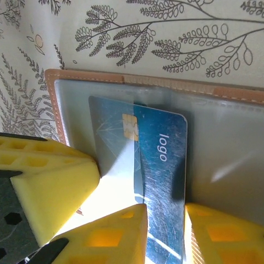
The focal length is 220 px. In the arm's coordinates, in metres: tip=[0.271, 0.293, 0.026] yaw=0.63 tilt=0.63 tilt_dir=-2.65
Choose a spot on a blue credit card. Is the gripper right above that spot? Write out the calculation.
Blue credit card: at (150, 148)
Spot straight below the gripper: (175, 203)
Offset right in the picture ~ -0.014 m
Offset up in the picture ~ 0.025 m
Picture right, in the arm's axes = (cos(yaw), sin(yaw)) = (cos(0.63), sin(0.63)) = (0.808, 0.589)
Picture up, in the arm's axes = (-sin(yaw), cos(yaw)) = (-0.589, 0.808)
Move = offset right * picture right + offset up * picture up = -0.014 * (0.808, 0.589) + 0.025 * (-0.589, 0.808) = (-0.026, 0.012) m
Target = tip + move = (0.271, 0.293) + (-0.026, 0.012) = (0.245, 0.305) m
Length of the move = sqrt((-0.026)**2 + 0.012**2) = 0.029 m
Lined up (within 0.02 m)? 0.029 >= 0.02, so no
